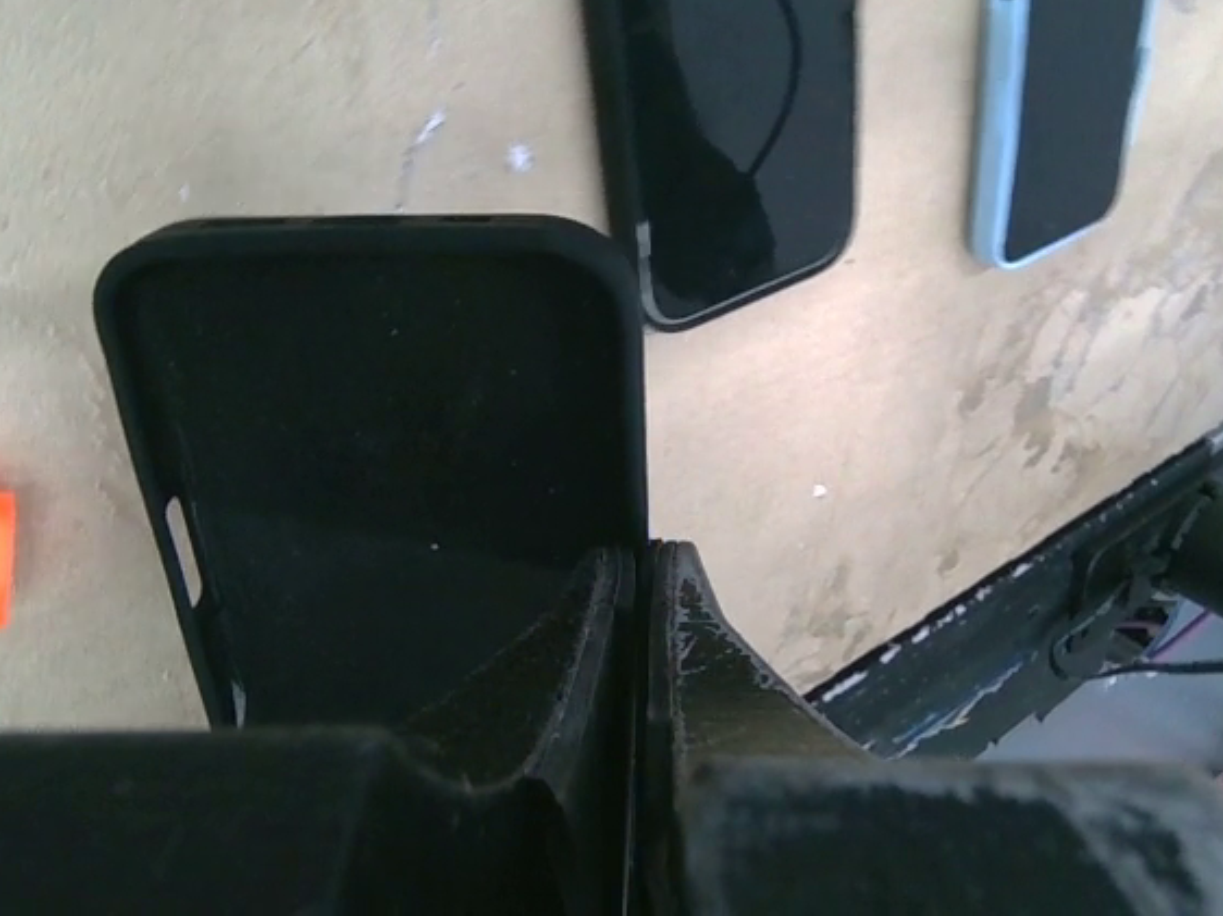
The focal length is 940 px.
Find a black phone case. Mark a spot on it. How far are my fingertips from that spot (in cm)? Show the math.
Where the fingertips would meet: at (646, 561), depth ≈ 14.8 cm
Black phone case: at (377, 366), depth ≈ 13.7 cm
Forward = object depth − fingertip depth = 13.7 − 14.8 = -1.1 cm
Right of the fingertips ≈ -3.9 cm
Down from the fingertips ≈ -3.0 cm
Distance = √(forward² + right² + down²) = √((-1.1)² + (-3.9)² + (-3.0)²) = 5.0 cm
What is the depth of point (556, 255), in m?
0.128
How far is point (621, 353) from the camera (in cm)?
13.4
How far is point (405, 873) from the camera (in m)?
0.039
